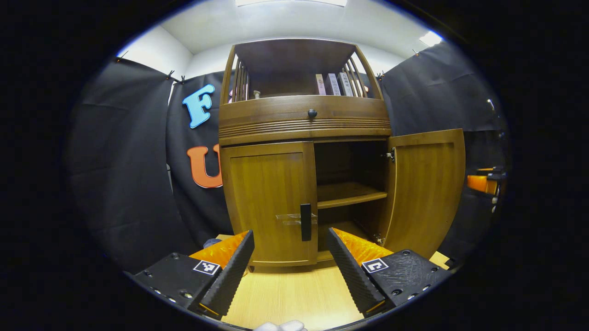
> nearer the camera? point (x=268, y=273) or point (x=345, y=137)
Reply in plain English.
Point (x=345, y=137), by the look of it.
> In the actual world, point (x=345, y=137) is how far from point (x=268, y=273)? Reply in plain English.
The distance is about 66.4 centimetres.
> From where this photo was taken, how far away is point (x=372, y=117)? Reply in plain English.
Roughly 38.7 centimetres from the viewpoint.
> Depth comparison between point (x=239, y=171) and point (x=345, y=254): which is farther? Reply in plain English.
Point (x=239, y=171) is deeper.
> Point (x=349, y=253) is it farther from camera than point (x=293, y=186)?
no
